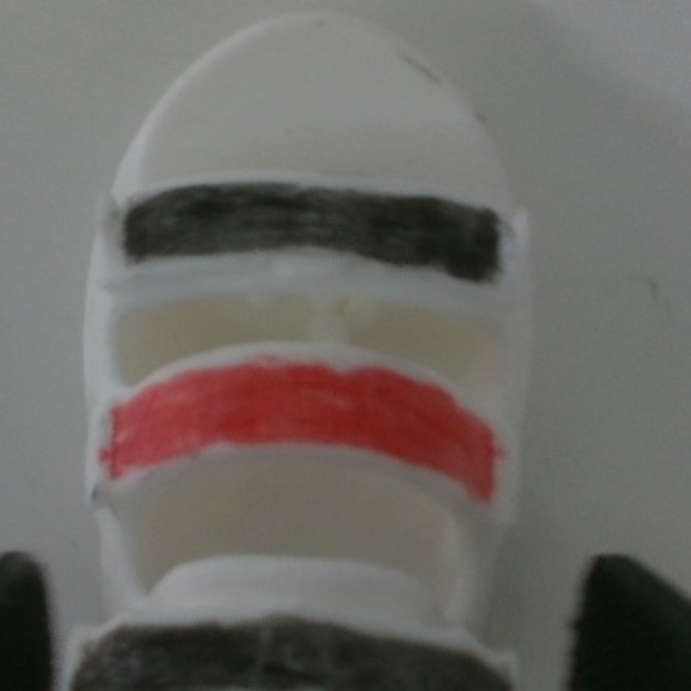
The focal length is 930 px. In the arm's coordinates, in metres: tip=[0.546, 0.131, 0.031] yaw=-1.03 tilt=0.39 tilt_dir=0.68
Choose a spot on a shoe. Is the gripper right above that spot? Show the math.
Shoe: at (304, 415)
Going straight down, the gripper lands at: (316, 618)
Error right in the picture ≈ -0.001 m
Error up in the picture ≈ 0.026 m
Picture right, in the arm's axes = (cos(yaw), sin(yaw)) = (cos(-1.03), sin(-1.03)) = (0.515, -0.857)
Picture up, in the arm's axes = (-sin(yaw), cos(yaw)) = (0.857, 0.515)
Move = error right × picture right + error up × picture up = -0.001 × (0.515, -0.857) + 0.026 × (0.857, 0.515) = (0.022, 0.014) m
New position = tip + move = (0.546, 0.131) + (0.022, 0.014) = (0.568, 0.145) m
Distance to move = √(0.022² + 0.014²) = 0.026 m
Lined up (within 0.02 m)? 0.026 ≥ 0.02, so no
